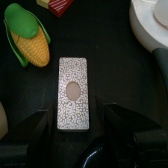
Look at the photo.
- Not the length, the width: how wide is the grey speckled slab seen at (73, 90)? Use a full sentence.
- A gripper closing on the grey speckled slab seen at (73, 90) needs an opening of about 3.4 cm.
- Estimate the distance from the camera to the grey speckled slab seen at (73, 90). Use a full sentence.
- The grey speckled slab seen at (73, 90) sits 14.4 cm from the camera.
- Determine the distance from the corn cob seen at (29, 37) to the counter seen at (119, 71). Use a full sentence.
- From the corn cob seen at (29, 37) to the counter seen at (119, 71) it is 13.2 cm.
- How far into the scene is the white bowl seen at (152, 19), counting from the camera? Use a full sentence.
- Along the camera's viewing axis, the white bowl seen at (152, 19) is 20.7 cm out.
